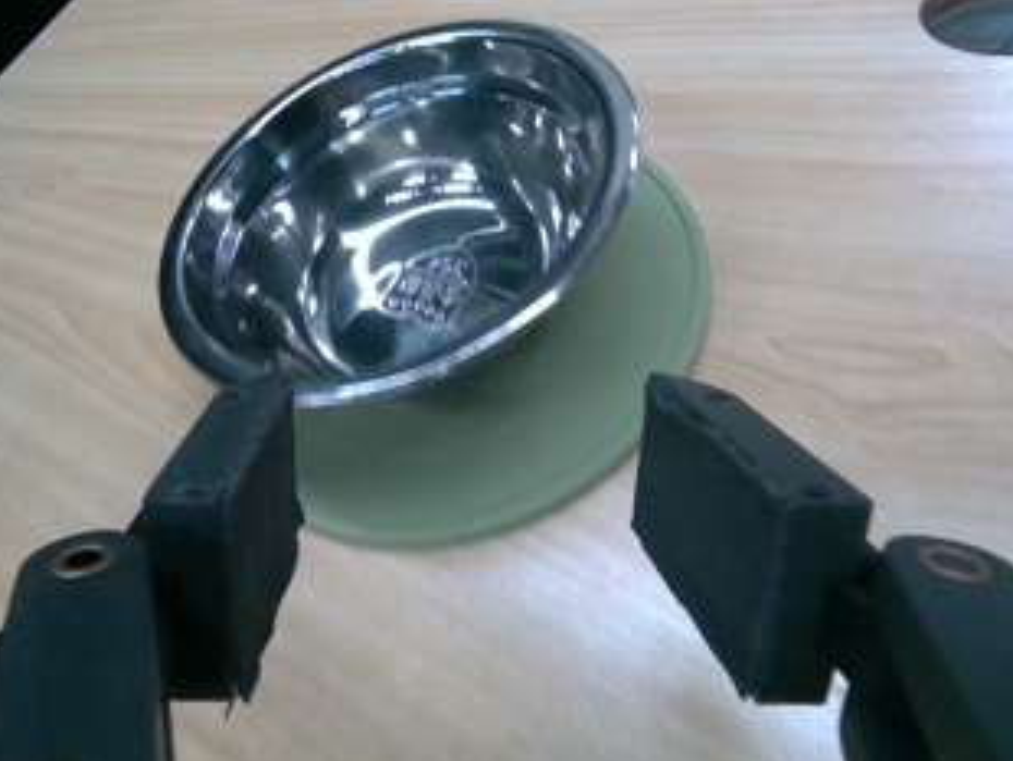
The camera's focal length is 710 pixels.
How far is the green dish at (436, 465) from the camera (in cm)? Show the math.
Real size ≈ 13.0 cm
Opposite edges: (327, 532), (707, 261)
Size in the image = √((707 − 327)² + (532 − 261)²) = 467 px
Depth = focal length × real size / size in the image = 710 × 13.0 / 467 = 19.8 cm
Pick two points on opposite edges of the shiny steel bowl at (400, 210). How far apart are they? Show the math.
Real size ≈ 13.5 cm
Opposite edges: (180, 346), (622, 81)
Size in the image = √((622 − 180)² + (346 − 81)²) = 515 px
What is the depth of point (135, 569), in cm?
6.6
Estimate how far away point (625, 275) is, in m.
0.204
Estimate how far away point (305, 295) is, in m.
0.236
